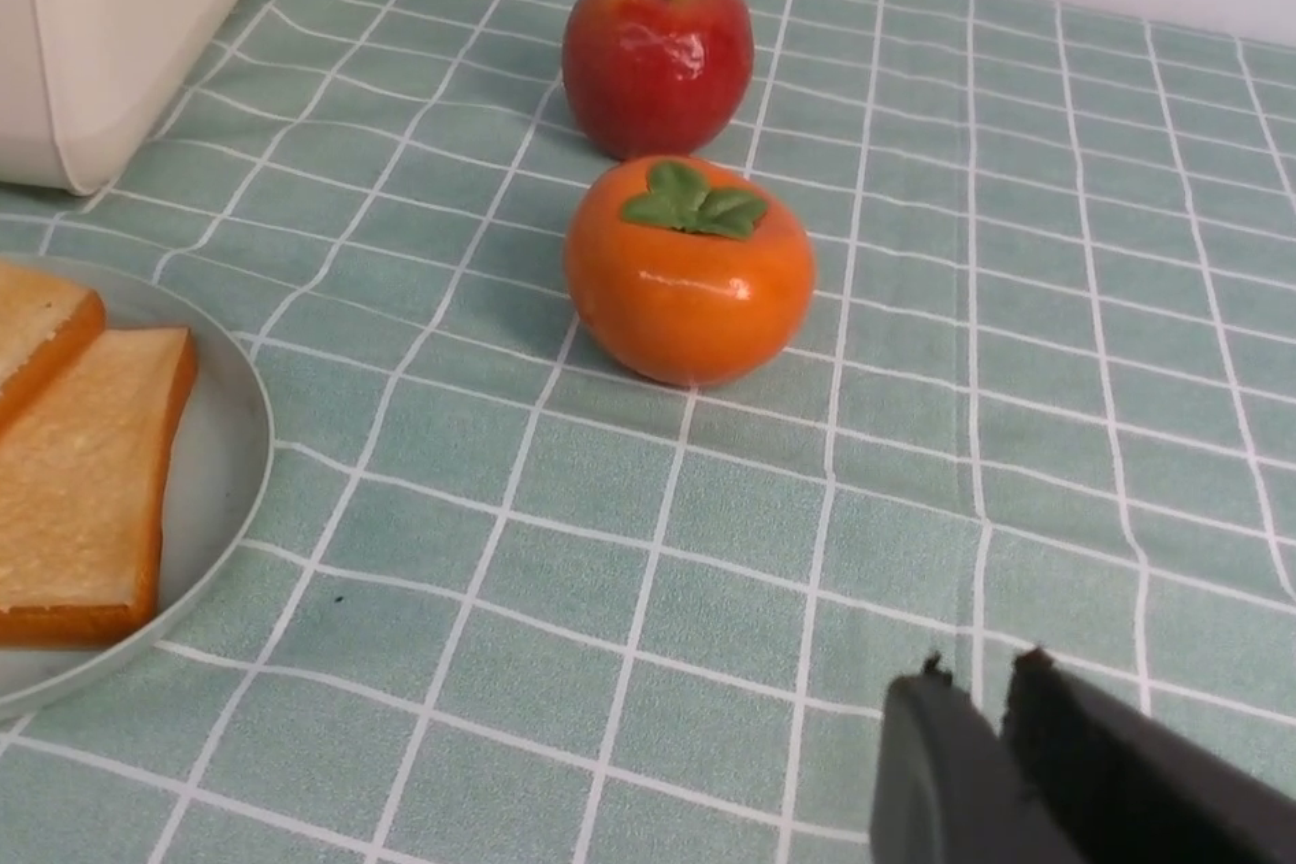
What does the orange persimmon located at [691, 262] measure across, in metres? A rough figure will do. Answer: 0.08 metres
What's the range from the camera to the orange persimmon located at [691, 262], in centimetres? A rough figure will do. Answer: 40 centimetres
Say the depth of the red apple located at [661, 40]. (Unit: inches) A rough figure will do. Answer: 19 inches
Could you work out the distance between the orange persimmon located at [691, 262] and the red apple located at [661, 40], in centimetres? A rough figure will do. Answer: 14 centimetres
